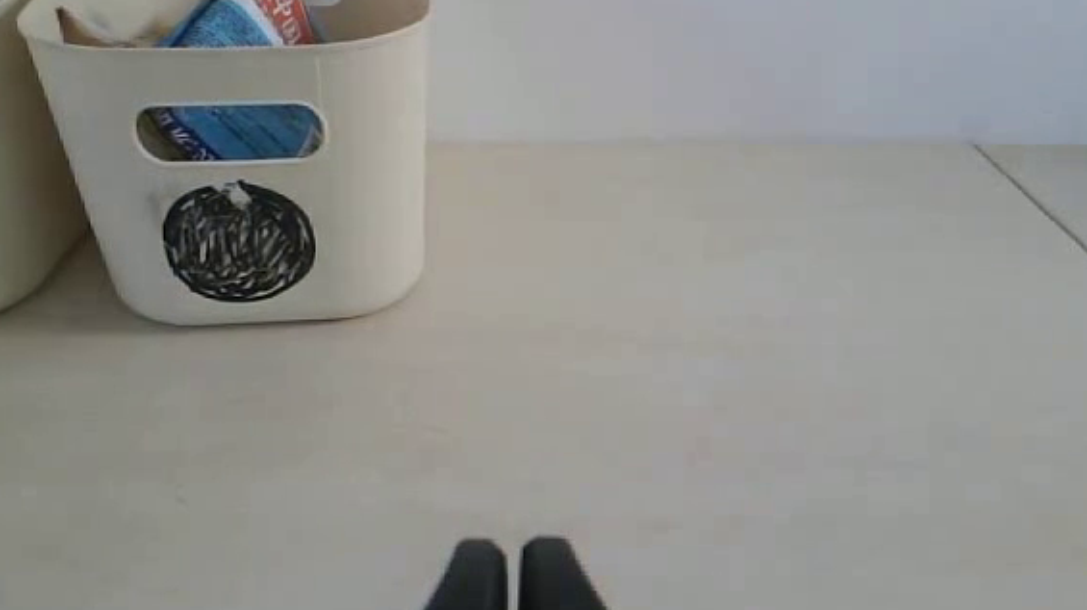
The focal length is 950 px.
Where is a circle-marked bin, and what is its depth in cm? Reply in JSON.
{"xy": [333, 218], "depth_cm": 43.7}
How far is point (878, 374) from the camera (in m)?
0.450
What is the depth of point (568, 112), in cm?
65.1
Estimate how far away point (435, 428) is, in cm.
41.2
